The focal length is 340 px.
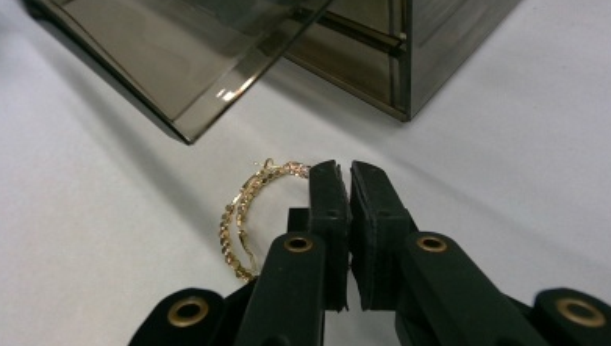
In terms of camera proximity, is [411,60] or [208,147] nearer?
[411,60]

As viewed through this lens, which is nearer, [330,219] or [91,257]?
[330,219]

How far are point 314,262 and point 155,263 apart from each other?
9.3cm

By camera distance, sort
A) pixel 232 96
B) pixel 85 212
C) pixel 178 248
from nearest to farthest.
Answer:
pixel 232 96 → pixel 178 248 → pixel 85 212

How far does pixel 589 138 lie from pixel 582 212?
0.028 meters

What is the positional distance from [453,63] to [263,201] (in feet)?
0.300

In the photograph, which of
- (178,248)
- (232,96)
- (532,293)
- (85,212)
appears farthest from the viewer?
(85,212)

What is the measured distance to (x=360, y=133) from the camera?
137 mm

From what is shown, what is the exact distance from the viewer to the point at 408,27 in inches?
3.67

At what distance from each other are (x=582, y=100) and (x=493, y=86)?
30mm

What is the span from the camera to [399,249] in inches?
2.81

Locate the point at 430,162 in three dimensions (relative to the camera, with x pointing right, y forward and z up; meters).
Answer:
(0.046, 0.123, 0.004)

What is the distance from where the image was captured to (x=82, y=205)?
0.515ft

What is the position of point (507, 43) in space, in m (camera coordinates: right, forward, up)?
(0.085, 0.140, 0.055)

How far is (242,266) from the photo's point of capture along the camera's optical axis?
0.399 feet

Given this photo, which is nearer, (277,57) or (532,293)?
(277,57)

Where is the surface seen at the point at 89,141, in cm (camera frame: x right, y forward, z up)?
(-11.2, 17.7, 1.6)

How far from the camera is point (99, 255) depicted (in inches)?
5.53

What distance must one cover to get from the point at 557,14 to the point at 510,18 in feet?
0.059

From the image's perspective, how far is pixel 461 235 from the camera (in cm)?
10.8

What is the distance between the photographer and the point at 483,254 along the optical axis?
0.340 ft

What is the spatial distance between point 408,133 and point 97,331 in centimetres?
13.6

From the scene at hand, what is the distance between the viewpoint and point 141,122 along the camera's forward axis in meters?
0.175
